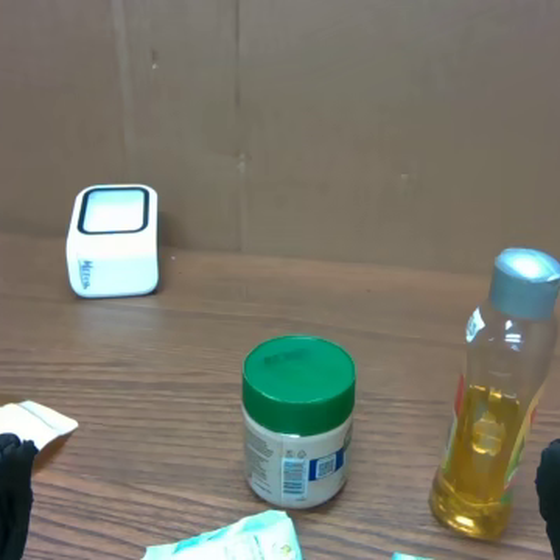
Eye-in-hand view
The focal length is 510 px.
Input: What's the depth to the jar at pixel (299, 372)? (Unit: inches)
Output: Roughly 11.2 inches.
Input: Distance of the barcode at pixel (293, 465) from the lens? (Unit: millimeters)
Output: Roughly 280 millimeters.
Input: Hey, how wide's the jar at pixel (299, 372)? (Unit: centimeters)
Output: Roughly 5.9 centimeters.
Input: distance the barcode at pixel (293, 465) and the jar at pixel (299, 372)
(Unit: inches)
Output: Roughly 2.0 inches.
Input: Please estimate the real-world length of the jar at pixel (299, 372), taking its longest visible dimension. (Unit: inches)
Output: Roughly 3.9 inches.
